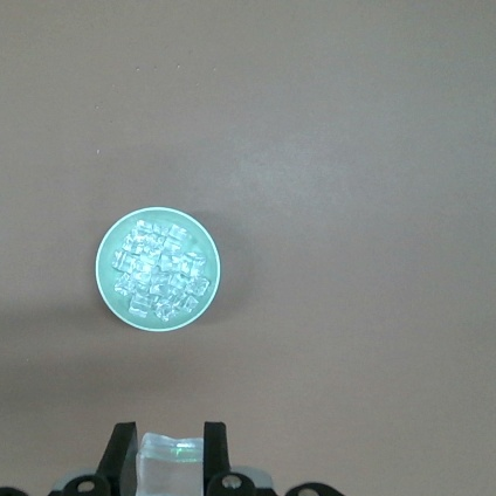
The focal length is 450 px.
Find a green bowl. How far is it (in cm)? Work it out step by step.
Pixel: (107, 289)
Endpoints: (95, 269), (220, 269)
Size in the image = 220 - 95 = 125 px
Physical size ≈ 13.6 cm
Distance = focal length * physical size / size in the image = 450 * 13.6 / 125 = 49.0 cm
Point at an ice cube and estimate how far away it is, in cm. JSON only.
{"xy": [169, 470], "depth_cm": 15.6}
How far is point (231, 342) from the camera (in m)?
0.55
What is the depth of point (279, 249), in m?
0.54
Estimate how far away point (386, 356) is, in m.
0.55
